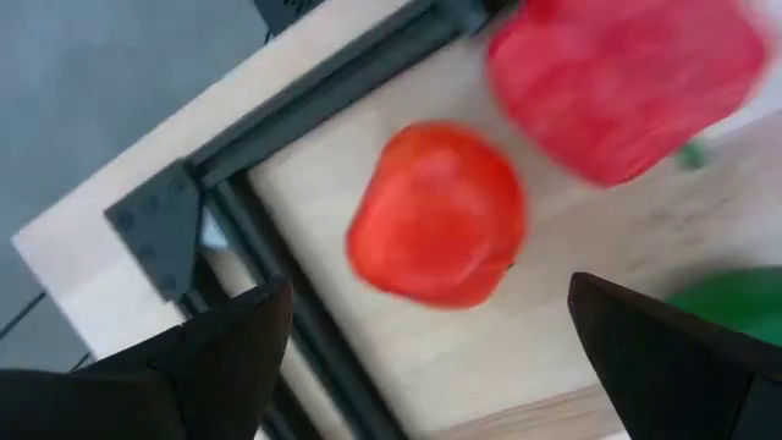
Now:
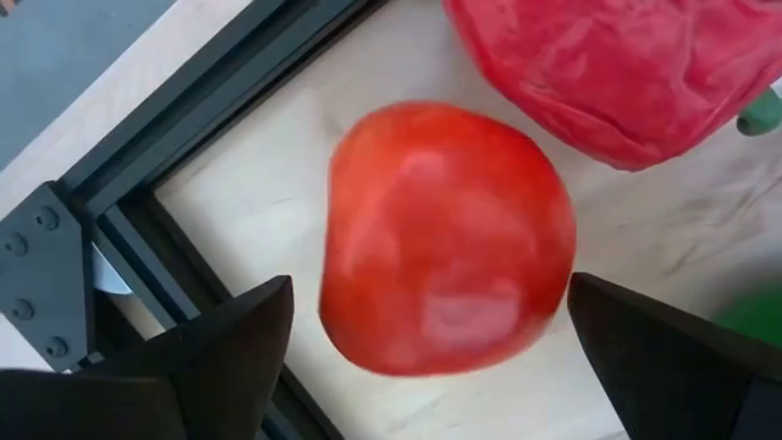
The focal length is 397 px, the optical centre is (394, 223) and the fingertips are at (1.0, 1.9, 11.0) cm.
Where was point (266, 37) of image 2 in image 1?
[351, 71]
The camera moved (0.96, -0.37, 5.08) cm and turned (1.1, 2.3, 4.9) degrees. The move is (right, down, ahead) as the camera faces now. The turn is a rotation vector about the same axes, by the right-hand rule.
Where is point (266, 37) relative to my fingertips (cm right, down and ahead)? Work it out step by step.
Match in image 1: (351, 71)
Lens distortion: small
Without the rotation = (351, 71) rotated by (-1.1, -2.3, -4.9) degrees = (323, 84)
Disparity in x = 323 - 266 = 57 px
Pixels from centre = 323 - 394 = -71 px
Depth = (focal length * move right - pixels from centre * move ahead) / disparity = (397 * 0.96 - (-71) * 5.08) / 57 = (381.12 - (-360.68)) / 57 = 741.8 / 57 = 13.0 cm
Right of the camera = (x - centre x) * depth / focal length = (266 - 394) * 13.0 / 397 = -4.2 cm
Down from the camera = (y - centre y) * depth / focal length = (37 - 223) * 13.0 / 397 = -6.1 cm
Offset = (right, down, depth) - fingertips = (-4.2, -6.1, 13.0) - (1.0, 1.9, 11.0) = (-5.2, -8.0, 2.0) cm
Between the fingers? no
